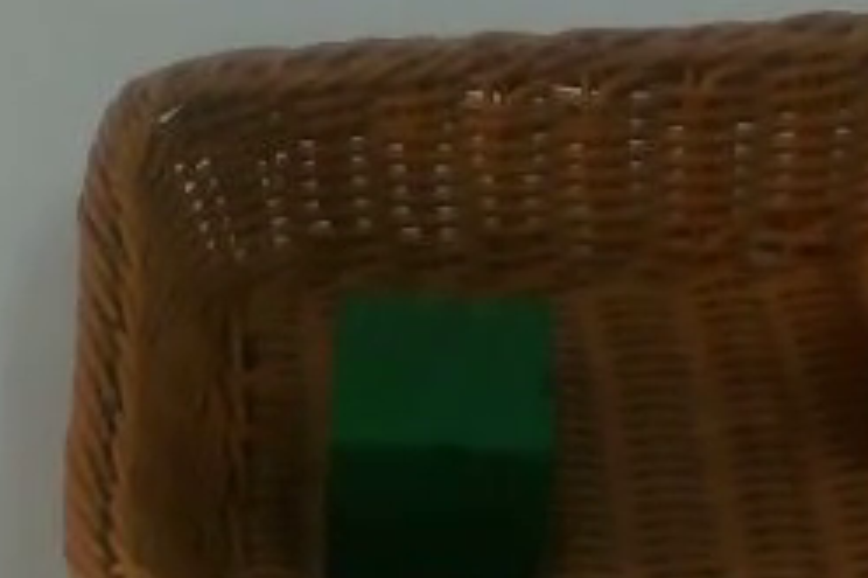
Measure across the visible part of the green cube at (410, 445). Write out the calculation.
Physical size ≈ 4.7 cm
Endpoints: (332, 443), (552, 450)
Apparent size = √((552 - 332)² + (450 - 443)²) = 220 px
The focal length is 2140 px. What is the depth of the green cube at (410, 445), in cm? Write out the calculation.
Depth = focal length · physical size / apparent size = 2140 · 4.7 / 220 = 45.7 cm
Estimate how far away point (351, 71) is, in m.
0.537
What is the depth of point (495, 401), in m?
0.464
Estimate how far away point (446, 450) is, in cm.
45.7
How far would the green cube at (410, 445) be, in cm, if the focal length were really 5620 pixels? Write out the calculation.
Depth = focal length · physical size / apparent size = 5620 · 4.7 / 220 = 120.1 cm
